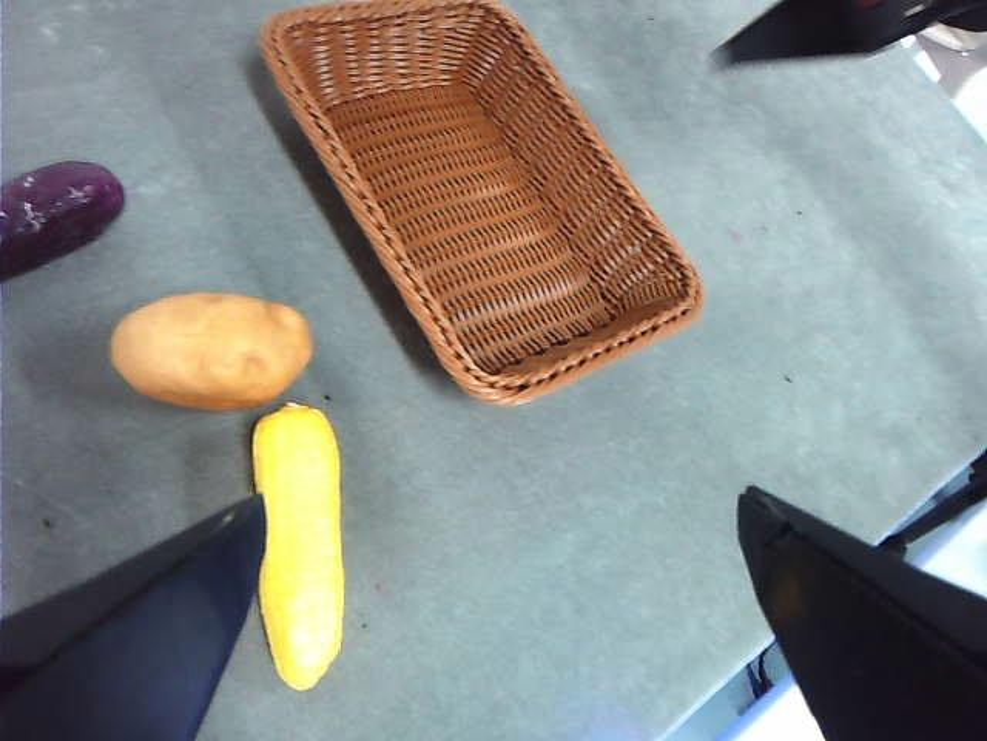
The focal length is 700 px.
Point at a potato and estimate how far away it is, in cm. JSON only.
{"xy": [204, 351], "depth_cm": 34.0}
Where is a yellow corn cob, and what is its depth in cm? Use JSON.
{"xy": [296, 451], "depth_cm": 34.8}
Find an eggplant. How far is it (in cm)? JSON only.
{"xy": [56, 207], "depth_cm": 37.2}
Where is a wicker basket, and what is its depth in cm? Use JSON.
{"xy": [529, 258], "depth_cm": 50.1}
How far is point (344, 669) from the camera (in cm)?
34.8
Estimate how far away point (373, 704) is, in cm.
34.6
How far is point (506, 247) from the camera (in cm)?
49.9
